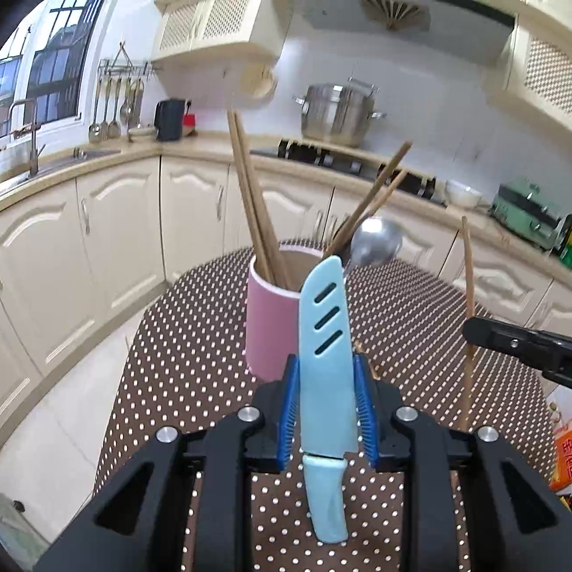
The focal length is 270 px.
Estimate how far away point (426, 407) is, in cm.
25.0
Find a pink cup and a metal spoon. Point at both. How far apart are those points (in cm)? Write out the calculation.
Pink cup: pixel (272, 308), depth ~ 19.0 cm
Metal spoon: pixel (377, 241), depth ~ 21.0 cm
Difference in the image plane ~ 9.5 cm
Depth difference = 21.0 - 19.0 = 2.0 cm
Straight-line distance = sqrt(difference in the image plane**2 + depth difference**2) = sqrt(9.5**2 + 2.0**2) = 9.7 cm
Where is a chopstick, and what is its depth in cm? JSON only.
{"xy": [345, 233], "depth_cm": 21.5}
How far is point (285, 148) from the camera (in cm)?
95.7
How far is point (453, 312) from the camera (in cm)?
41.4
